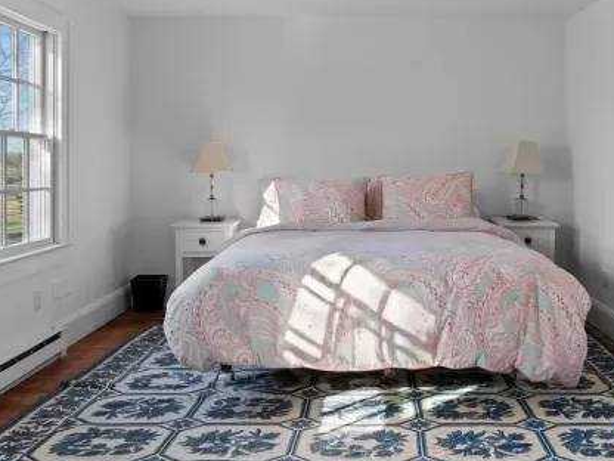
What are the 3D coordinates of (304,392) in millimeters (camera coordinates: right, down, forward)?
(-3, 793, 3525)

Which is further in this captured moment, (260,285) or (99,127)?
(99,127)

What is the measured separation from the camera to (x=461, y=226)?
4437mm

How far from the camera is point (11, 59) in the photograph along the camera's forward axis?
3.92 metres

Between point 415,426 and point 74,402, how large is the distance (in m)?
1.62

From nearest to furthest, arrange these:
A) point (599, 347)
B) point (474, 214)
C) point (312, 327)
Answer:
point (312, 327) < point (599, 347) < point (474, 214)

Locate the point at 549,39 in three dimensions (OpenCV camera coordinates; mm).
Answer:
(1913, -1508, 5287)

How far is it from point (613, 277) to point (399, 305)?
1.93 meters

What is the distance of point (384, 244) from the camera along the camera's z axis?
12.6 ft

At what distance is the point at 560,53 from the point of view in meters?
5.30

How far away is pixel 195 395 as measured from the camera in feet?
11.6

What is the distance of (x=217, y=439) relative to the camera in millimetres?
2969

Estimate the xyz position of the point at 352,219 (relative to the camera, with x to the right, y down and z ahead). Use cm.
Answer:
(32, -8, 492)

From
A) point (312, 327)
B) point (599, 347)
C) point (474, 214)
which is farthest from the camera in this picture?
point (474, 214)

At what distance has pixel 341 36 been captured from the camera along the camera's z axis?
5463 millimetres

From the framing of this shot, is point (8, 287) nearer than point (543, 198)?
Yes

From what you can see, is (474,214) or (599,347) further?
(474,214)

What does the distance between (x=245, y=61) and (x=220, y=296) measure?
269 cm

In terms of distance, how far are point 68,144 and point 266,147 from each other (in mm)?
1575

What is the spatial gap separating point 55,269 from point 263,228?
4.11 feet

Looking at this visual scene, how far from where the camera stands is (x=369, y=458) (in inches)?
106

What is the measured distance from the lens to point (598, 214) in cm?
470

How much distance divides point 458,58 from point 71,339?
3.42m
